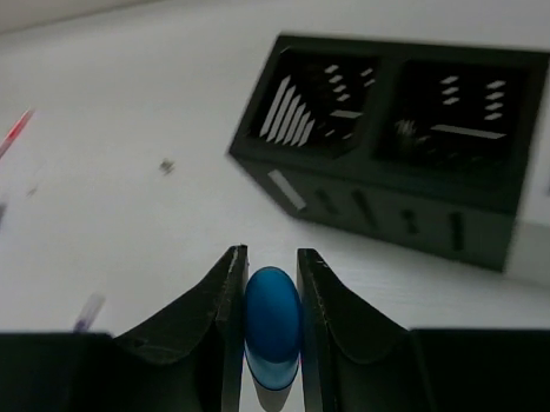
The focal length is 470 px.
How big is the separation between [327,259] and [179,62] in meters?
0.318

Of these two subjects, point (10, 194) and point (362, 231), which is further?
point (10, 194)

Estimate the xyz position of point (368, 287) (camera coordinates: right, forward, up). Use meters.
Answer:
(0.076, 0.381, -0.067)

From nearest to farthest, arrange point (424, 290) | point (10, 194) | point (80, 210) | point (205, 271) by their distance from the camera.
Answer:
point (424, 290) → point (205, 271) → point (80, 210) → point (10, 194)

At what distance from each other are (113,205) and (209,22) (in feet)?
0.834

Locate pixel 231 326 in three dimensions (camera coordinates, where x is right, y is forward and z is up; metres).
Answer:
(-0.008, 0.090, -0.023)

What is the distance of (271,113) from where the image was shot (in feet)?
1.122

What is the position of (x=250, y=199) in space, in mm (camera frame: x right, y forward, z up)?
(-24, 454, 6)

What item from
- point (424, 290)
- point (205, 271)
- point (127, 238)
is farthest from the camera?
point (127, 238)

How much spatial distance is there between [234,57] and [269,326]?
1.503 feet

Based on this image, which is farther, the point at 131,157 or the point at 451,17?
the point at 131,157

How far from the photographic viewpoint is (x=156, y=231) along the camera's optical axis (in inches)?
18.94

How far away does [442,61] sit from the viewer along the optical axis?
0.288 metres

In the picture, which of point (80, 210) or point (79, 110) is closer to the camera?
point (80, 210)

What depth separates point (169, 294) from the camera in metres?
0.447

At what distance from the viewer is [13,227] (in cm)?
56.2

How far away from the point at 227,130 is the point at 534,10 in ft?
1.031

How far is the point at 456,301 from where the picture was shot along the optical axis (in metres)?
0.353

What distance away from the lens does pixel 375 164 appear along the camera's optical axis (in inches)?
10.96

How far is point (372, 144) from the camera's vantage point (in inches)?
11.17

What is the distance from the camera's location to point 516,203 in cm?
24.2

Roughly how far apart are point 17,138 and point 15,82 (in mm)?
109

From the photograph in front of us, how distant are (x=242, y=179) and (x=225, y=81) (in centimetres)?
13.1
